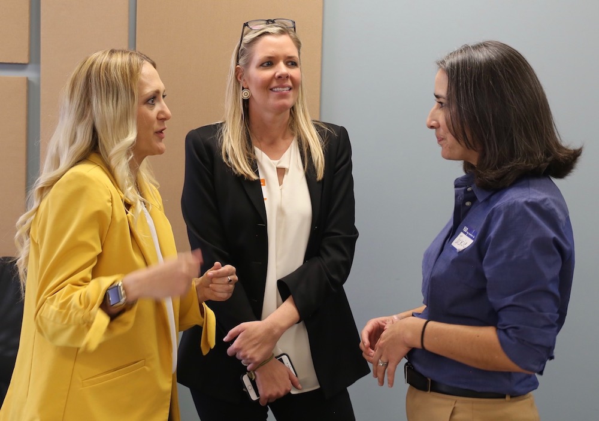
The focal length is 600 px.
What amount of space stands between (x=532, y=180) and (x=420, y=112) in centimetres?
142

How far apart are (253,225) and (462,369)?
83 centimetres

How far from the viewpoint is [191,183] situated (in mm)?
2066

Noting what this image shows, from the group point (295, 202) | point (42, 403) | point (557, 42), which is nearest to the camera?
point (42, 403)

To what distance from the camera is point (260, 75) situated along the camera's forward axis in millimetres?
2104

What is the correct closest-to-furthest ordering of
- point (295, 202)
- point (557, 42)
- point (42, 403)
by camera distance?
point (42, 403) → point (295, 202) → point (557, 42)

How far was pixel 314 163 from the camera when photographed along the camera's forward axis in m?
2.12

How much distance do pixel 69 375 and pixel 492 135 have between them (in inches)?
47.6

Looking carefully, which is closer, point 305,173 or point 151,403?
point 151,403

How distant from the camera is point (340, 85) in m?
2.88

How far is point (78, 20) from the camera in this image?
9.18ft

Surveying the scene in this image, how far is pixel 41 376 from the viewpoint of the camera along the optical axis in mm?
1467

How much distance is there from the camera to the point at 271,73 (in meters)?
2.10

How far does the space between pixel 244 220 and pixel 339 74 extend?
1.16m

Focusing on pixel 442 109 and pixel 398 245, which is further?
pixel 398 245

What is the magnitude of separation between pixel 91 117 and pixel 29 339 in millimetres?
600

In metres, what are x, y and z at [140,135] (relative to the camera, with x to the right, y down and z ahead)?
(-0.46, -0.22, 1.75)

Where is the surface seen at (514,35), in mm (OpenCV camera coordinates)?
(980, -801, 2742)

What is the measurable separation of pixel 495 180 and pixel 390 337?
50cm

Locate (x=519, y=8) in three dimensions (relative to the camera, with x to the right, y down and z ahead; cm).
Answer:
(100, -92, 273)

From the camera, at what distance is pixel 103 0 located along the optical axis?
280 centimetres

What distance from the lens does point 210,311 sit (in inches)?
77.1
